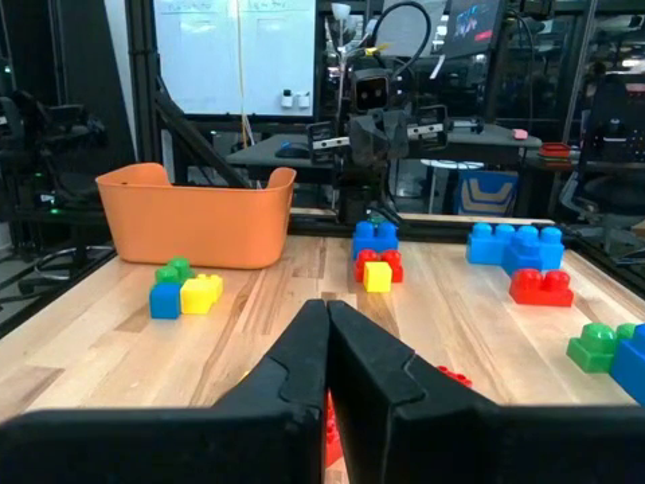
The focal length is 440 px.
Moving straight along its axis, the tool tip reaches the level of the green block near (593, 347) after 0.247 m.
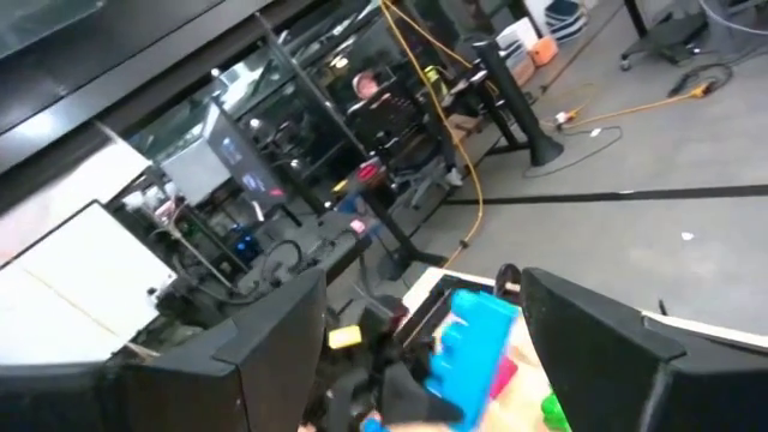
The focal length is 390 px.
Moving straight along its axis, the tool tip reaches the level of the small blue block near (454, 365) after 0.197 m.
